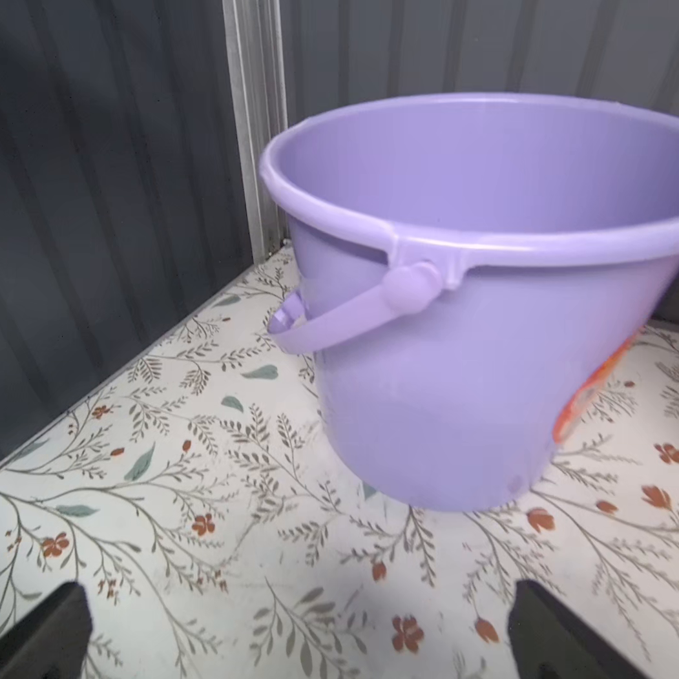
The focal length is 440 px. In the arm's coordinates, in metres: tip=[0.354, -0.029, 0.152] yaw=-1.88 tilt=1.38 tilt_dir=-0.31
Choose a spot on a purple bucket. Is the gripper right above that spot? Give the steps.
Purple bucket: at (449, 386)
Spot straight below the gripper: below the image
Error right in the image ~ 0.065 m
Error up in the image ~ 0.094 m
Image right, in the arm's axes = (cos(yaw), sin(yaw)) = (cos(-1.88), sin(-1.88)) = (-0.304, -0.953)
Image up, in the arm's axes = (-sin(yaw), cos(yaw)) = (0.953, -0.304)
Move = error right * image right + error up * image up = 0.065 * (-0.304, -0.953) + 0.094 * (0.953, -0.304) = (0.070, -0.091) m
New position = tip + move = (0.354, -0.029) + (0.070, -0.091) = (0.424, -0.120) m
Distance to move = sqrt(0.070**2 + (-0.091)**2) = 0.115 m
Lined up (within 0.02 m)? 0.115 >= 0.02, so no
